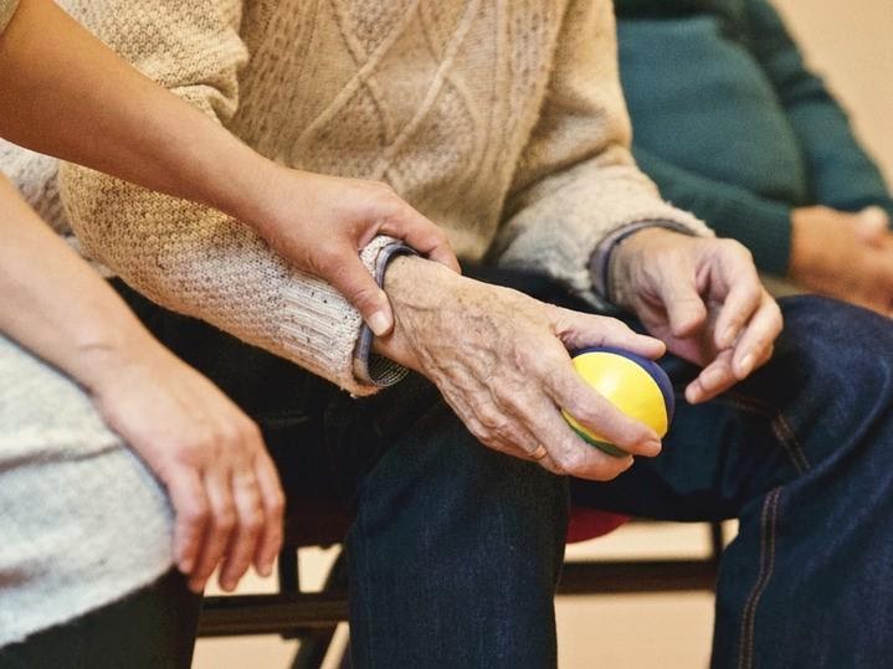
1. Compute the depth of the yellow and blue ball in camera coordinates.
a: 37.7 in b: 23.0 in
a
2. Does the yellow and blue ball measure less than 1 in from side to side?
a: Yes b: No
b
